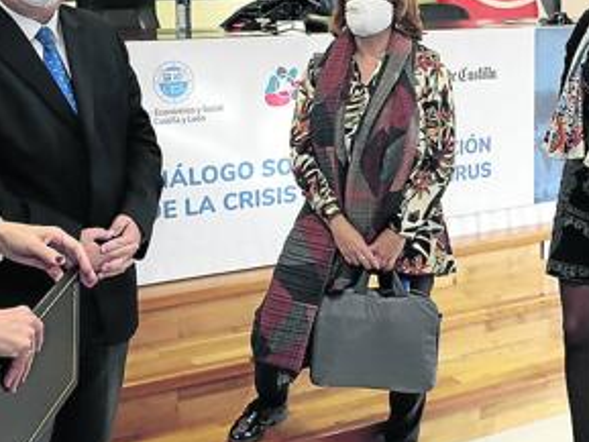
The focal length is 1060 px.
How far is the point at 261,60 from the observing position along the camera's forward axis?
12.2ft

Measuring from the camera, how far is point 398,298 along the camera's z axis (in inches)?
108

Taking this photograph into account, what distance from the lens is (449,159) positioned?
9.35 ft

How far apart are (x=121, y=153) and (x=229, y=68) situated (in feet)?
4.82

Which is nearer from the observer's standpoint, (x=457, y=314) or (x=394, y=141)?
(x=394, y=141)

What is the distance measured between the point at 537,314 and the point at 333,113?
154cm

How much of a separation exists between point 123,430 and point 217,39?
4.36 ft

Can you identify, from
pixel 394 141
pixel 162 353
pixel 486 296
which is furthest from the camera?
pixel 486 296

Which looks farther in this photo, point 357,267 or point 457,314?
point 457,314

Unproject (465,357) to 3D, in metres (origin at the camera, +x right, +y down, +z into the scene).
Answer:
(0.59, 0.47, 3.66)

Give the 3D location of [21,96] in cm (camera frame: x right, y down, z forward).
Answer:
(-52, -24, 205)

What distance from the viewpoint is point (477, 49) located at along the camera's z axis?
4.08 meters

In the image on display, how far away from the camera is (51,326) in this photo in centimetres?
152

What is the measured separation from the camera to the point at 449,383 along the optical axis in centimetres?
346

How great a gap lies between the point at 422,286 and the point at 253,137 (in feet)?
3.51

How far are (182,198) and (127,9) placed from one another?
1702mm

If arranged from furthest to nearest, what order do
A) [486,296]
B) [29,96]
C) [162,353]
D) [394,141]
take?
1. [486,296]
2. [162,353]
3. [394,141]
4. [29,96]

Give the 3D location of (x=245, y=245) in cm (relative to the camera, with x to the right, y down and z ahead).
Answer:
(-17, 8, 375)

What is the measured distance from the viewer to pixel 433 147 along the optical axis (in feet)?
9.25

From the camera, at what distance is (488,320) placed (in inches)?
151

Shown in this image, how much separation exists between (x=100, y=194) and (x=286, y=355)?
86cm

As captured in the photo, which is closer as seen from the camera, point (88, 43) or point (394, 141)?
point (88, 43)

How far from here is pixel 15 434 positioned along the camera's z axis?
4.61 ft
